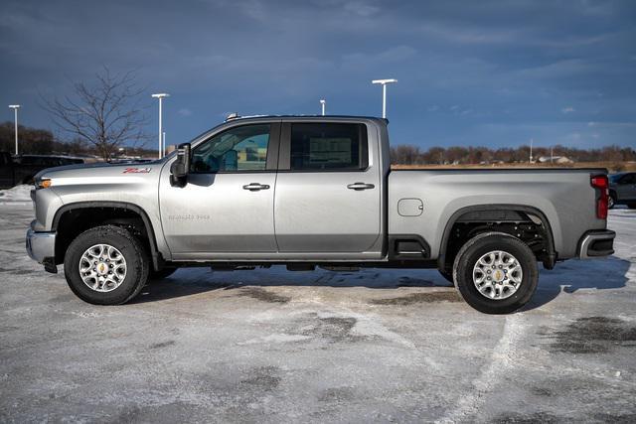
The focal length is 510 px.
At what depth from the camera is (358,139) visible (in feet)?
18.1

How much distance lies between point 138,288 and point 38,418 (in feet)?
8.57

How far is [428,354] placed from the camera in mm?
4074

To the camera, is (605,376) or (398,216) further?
(398,216)

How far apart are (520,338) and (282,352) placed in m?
2.10

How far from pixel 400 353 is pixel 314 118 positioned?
2707 mm

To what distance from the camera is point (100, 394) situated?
3.29 m

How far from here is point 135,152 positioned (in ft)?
55.3

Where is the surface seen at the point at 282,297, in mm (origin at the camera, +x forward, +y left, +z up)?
(5965, 409, -990)

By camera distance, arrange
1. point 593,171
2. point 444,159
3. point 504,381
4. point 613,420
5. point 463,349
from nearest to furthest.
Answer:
1. point 613,420
2. point 504,381
3. point 463,349
4. point 593,171
5. point 444,159

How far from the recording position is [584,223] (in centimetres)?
521

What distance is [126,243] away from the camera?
5.42m

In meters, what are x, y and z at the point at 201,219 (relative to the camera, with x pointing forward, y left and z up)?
(5.39, 1.22, -0.08)

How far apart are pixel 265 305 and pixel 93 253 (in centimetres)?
190

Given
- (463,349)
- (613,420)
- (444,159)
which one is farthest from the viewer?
(444,159)

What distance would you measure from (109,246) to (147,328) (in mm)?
1180

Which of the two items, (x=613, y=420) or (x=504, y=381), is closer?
(x=613, y=420)

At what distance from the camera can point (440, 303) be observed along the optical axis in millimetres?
5766

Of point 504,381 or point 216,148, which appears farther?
point 216,148

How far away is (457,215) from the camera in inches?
206

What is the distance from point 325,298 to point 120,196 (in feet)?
8.24

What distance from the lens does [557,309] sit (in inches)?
217

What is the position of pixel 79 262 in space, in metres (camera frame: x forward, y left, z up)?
(5.42, 2.52, -0.53)
